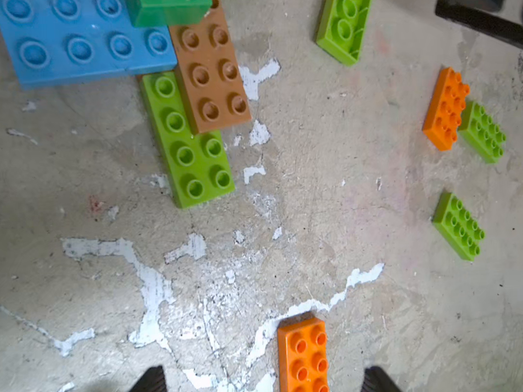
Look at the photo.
If you scatter-plot the objects' pixel coordinates on matplotlib's default y-up axes without inverting them, which of the lime green lego brick at (341, 29) or the orange brick at (302, 339) is plotted higher?
Options: the orange brick | the lime green lego brick
the orange brick
Which way should a virtual pan shift the view, right or left, so that the lime green lego brick at (341, 29) drifts toward the edge?
Options: left | right
left
If the gripper swept sideways toward the lime green lego brick at (341, 29), which of its sides, left or right, would the gripper reach last, as seen from the camera?
Options: right | left
right
Zoomed in at the top of this image and scrolling down, which of the orange brick at (302, 339) or the lime green lego brick at (341, 29) comes into view first?
Options: the lime green lego brick | the orange brick
the lime green lego brick
